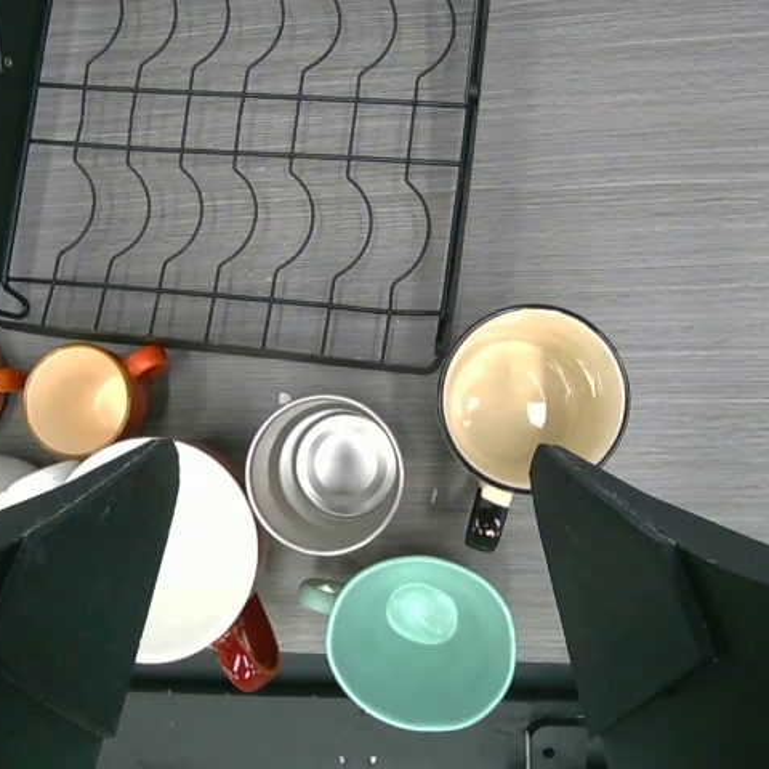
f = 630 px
How wide is the teal mug located at [418, 640], so I know how far to open the claw? Reply in plain English. -> It's about 9.3cm across.
